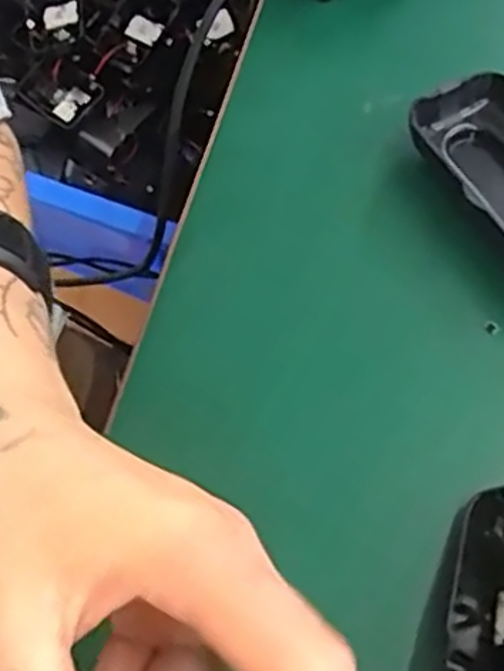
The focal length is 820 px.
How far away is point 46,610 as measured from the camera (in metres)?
0.187

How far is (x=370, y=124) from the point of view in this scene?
1.267ft

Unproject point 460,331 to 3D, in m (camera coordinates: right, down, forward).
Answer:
(0.087, -0.003, 0.342)

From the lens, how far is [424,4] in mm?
422

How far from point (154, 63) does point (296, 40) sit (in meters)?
0.277

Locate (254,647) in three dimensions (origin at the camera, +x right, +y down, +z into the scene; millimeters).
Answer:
(0, 62, 170)

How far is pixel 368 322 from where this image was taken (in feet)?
1.185

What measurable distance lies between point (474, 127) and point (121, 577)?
26.5 cm

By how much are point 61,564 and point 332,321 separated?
203 mm

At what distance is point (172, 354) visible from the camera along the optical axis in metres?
0.380

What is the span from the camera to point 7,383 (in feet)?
0.768

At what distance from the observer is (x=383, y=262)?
36.8cm

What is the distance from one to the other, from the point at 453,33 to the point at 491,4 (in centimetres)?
3.0

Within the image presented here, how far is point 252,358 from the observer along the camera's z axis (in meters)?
0.374

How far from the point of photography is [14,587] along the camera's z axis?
0.189 meters

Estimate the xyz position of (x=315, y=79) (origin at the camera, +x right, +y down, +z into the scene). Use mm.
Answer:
(32, -131, 408)
